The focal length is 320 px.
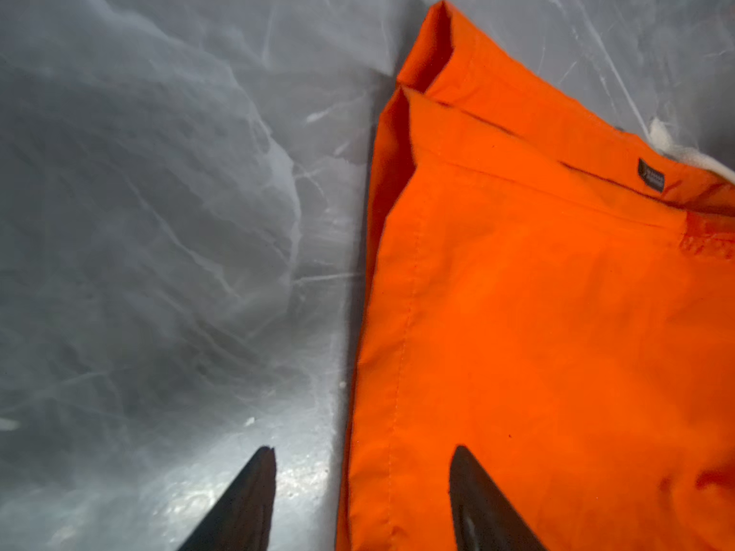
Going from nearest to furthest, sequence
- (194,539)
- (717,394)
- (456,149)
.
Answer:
(194,539) → (456,149) → (717,394)

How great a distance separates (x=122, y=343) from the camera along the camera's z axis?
0.107 meters

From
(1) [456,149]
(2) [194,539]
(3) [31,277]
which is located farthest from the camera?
(1) [456,149]

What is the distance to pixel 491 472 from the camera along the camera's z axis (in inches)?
6.43

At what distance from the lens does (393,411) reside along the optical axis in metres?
0.143

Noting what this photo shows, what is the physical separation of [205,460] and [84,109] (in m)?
0.119

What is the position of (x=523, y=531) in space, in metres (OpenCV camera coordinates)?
(0.031, 0.048, 0.064)

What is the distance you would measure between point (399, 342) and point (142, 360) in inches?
3.84

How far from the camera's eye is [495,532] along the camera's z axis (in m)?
0.065

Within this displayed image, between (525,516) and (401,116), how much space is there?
0.204 m

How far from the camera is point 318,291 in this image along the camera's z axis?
0.137 m

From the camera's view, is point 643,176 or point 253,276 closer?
point 253,276

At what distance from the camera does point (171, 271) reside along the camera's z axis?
113 millimetres

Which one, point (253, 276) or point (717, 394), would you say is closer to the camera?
point (253, 276)

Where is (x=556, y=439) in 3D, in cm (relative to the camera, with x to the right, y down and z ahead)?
(10.7, 8.7, 18.1)

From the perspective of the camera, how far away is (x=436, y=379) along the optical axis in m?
0.151

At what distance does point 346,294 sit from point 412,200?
0.049 meters

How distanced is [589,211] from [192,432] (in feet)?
0.752

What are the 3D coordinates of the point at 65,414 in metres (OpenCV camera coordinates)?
(-0.096, 0.041, 0.100)

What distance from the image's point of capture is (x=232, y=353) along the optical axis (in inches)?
4.80

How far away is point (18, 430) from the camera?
9.6cm

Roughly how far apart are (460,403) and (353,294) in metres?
0.073

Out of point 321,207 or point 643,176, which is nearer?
point 321,207
